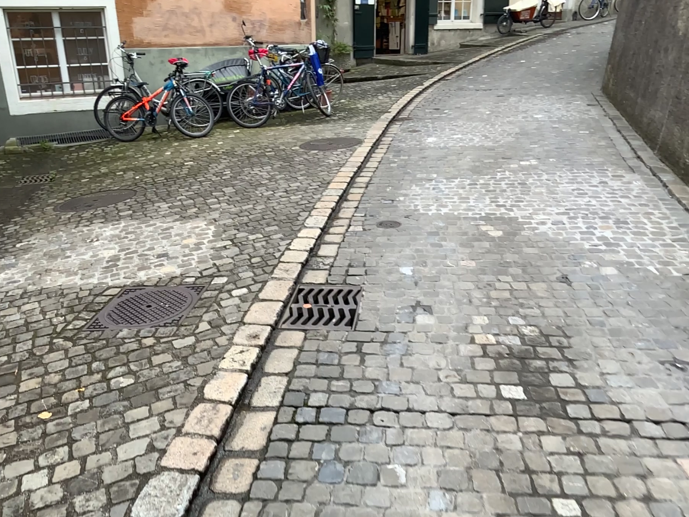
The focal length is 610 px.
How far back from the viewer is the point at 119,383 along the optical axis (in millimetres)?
2527

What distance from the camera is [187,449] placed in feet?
6.83

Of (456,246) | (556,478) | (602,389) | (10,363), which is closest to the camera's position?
(556,478)

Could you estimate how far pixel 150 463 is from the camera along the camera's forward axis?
2039 millimetres

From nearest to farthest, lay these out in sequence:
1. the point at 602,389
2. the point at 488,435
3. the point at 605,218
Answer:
the point at 488,435, the point at 602,389, the point at 605,218

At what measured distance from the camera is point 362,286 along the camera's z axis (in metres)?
3.39

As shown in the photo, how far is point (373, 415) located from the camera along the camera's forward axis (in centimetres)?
232

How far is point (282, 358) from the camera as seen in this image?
2707 mm

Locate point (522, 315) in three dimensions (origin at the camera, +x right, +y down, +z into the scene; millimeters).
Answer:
(878, 280, 3016)

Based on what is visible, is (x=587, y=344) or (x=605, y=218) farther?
(x=605, y=218)

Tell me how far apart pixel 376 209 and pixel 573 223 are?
1.39m

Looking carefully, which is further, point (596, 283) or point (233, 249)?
point (233, 249)

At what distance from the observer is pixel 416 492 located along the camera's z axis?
6.37 ft

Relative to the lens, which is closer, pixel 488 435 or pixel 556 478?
pixel 556 478

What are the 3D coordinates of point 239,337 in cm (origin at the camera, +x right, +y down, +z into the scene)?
(-49, 37, 280)

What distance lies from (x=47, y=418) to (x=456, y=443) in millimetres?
1560

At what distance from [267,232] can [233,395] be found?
1.92m

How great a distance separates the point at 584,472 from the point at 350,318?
135cm

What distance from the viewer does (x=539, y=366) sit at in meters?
2.59

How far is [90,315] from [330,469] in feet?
5.82

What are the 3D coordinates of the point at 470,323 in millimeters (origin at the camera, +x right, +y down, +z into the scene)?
(612, 317, 2955)

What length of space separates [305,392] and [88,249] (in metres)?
2.48

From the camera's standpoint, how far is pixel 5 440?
2206 mm
